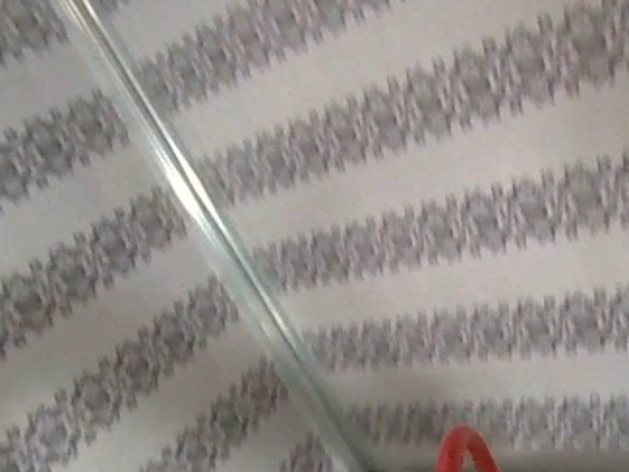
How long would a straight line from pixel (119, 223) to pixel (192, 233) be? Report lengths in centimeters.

Around 10.1 centimeters, point to point.

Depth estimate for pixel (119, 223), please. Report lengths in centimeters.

That's 96.4 centimeters.

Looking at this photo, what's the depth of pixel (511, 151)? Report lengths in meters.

Roughly 0.708 meters from the viewpoint.

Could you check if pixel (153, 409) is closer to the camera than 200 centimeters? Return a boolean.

True

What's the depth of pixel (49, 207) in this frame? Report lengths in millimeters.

I'd say 914 millimeters.

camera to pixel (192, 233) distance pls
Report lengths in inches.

Depth: 40.5 inches.

